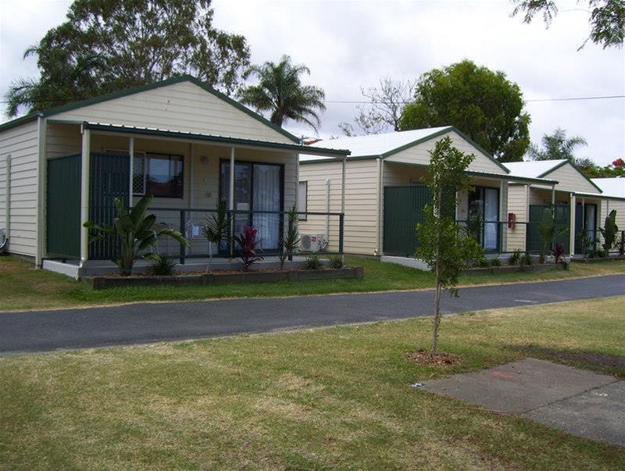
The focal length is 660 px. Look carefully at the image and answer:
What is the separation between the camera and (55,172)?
13.4 m

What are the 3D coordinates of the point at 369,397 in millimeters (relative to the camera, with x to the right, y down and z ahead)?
(494, 1417, 5742)

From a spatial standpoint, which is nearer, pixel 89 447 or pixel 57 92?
pixel 89 447

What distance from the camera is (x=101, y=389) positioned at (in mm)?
5648

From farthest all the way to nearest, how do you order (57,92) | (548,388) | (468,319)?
(57,92)
(468,319)
(548,388)

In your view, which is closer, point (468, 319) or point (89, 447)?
point (89, 447)

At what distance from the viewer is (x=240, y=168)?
1645 cm

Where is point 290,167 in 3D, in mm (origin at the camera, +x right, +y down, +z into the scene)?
(-584, -1783, 17266)

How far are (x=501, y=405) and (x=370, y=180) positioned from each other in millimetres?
14177

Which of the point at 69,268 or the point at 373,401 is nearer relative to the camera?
the point at 373,401

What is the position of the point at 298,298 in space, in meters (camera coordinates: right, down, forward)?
(-0.26, 1.21, 12.63)

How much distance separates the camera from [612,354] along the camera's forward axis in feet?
26.5

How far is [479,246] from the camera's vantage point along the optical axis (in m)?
7.38

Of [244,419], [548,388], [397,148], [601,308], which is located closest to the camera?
[244,419]

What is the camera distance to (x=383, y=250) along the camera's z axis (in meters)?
19.5

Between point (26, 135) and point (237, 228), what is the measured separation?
196 inches

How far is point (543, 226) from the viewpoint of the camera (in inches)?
844

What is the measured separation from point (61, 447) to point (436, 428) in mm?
2725

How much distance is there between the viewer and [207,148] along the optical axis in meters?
15.9

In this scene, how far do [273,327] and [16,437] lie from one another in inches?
197

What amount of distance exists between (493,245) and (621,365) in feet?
47.2

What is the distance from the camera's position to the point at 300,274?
14641mm

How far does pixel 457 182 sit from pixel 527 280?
40.6 feet
